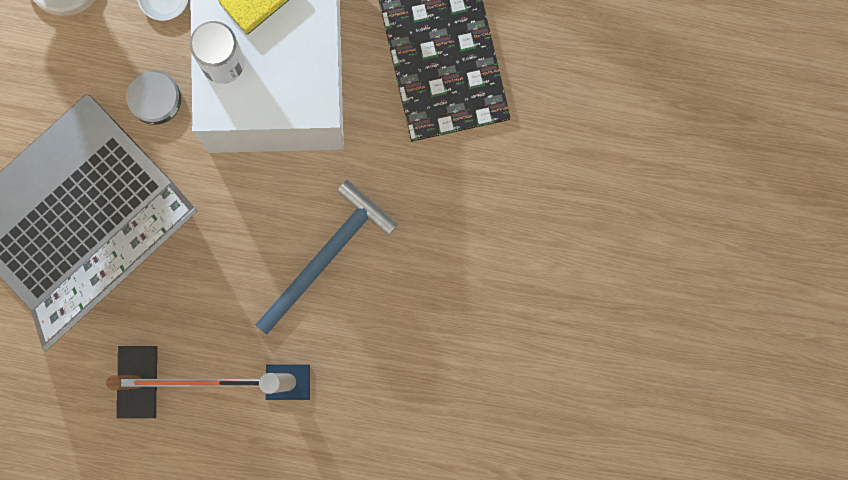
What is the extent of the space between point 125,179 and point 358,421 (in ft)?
1.780

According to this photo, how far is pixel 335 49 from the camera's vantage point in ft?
6.842

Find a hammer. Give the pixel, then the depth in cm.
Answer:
(329, 251), 223.3 cm

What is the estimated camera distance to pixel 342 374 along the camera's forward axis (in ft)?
7.349

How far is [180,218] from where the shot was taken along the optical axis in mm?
2086

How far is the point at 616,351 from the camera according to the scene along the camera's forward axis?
2.256m

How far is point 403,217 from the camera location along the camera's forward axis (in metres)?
2.268

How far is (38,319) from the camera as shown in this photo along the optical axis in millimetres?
2167

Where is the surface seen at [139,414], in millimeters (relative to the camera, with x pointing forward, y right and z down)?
(2210, -452, 277)

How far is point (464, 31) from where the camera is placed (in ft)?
7.492

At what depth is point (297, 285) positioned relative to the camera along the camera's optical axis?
2.226 meters

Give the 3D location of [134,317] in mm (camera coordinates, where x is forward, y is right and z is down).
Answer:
(2239, -466, 125)

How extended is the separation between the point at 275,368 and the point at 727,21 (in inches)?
37.03

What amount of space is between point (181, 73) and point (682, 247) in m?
0.869

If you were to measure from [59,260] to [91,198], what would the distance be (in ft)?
0.366
